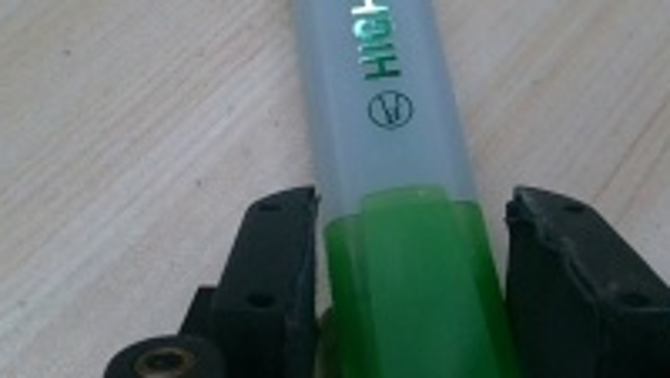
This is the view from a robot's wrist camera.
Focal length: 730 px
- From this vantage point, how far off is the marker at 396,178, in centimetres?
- 9.7 cm.
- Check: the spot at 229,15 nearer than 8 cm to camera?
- no
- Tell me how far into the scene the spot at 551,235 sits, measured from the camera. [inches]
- Estimated at 3.3 in.
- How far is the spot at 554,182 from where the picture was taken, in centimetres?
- The camera is 12.5 cm from the spot at 554,182.
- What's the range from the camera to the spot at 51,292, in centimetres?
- Maybe 12.0 cm.
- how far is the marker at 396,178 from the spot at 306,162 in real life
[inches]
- roughly 1.4 in
